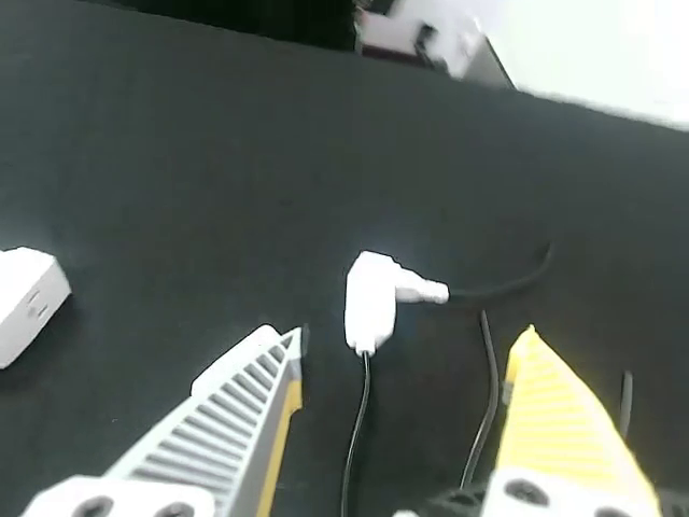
The camera's distance to the surface at (72, 313) comes out to 10 inches.
From the camera's viewpoint, the closer of the surface at (475, 451) and the surface at (204, 446) is the surface at (204, 446).
The surface at (429, 80) is at a depth of 18 inches.
Taking depth into account, the surface at (72, 313) and the surface at (204, 446) are 8 inches apart.
The surface at (614, 113) appears at a camera distance of 20 inches.
The distance between the lens and the surface at (392, 424) is 10 inches.
